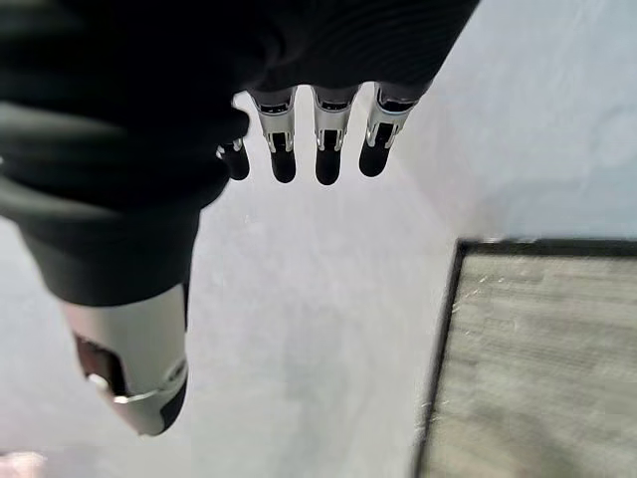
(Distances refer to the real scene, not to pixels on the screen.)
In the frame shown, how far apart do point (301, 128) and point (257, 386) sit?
34.7 cm

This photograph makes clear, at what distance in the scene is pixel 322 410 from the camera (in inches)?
18.22

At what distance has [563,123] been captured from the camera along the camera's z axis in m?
0.39

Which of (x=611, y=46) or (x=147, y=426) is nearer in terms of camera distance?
(x=147, y=426)

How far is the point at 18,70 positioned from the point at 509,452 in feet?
2.63

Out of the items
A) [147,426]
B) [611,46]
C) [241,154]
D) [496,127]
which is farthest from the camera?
[496,127]

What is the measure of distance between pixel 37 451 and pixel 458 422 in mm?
702

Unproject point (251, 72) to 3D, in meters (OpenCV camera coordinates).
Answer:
(-0.010, -0.035, 0.061)

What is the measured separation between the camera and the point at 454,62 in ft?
1.24

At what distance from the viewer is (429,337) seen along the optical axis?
64.9cm

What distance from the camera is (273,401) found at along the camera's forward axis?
40.7 centimetres

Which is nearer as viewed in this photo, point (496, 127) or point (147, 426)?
point (147, 426)

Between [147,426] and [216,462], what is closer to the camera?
[147,426]

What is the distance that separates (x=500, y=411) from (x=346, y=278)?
0.44 meters

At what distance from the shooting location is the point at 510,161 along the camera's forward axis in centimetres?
47.0

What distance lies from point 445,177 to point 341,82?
0.52m

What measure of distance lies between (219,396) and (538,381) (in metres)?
0.61

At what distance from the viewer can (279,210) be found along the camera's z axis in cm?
41.4

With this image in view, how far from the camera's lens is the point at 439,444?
0.66 m

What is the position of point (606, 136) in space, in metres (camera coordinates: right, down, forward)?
(0.370, -0.143, 0.380)

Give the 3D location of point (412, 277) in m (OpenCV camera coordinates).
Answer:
(0.212, 0.045, 0.611)

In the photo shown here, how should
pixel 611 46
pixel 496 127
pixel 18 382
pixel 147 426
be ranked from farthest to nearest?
pixel 496 127 > pixel 611 46 > pixel 18 382 > pixel 147 426

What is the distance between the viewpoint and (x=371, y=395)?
0.53 m
